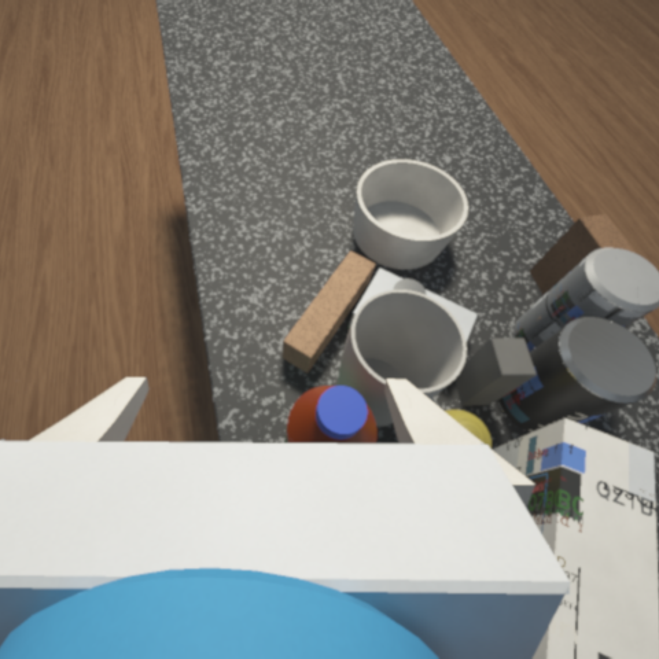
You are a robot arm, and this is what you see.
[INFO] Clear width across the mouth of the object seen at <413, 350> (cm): 8.2 cm
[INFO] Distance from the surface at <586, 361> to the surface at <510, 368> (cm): 5.3 cm
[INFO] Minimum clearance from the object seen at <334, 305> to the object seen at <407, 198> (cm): 3.0 cm
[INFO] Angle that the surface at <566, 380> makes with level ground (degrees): 90°
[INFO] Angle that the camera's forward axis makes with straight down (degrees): 30°
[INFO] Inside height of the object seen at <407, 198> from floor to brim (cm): 5.6 cm
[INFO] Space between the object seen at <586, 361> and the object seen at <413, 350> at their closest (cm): 8.2 cm
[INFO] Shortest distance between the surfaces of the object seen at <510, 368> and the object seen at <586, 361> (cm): 0.8 cm
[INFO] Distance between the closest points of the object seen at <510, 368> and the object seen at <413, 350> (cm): 4.4 cm
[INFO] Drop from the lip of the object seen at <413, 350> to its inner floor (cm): 11.4 cm
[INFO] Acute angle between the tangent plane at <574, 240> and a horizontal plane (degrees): 90°
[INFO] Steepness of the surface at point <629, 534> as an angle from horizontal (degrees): 0°
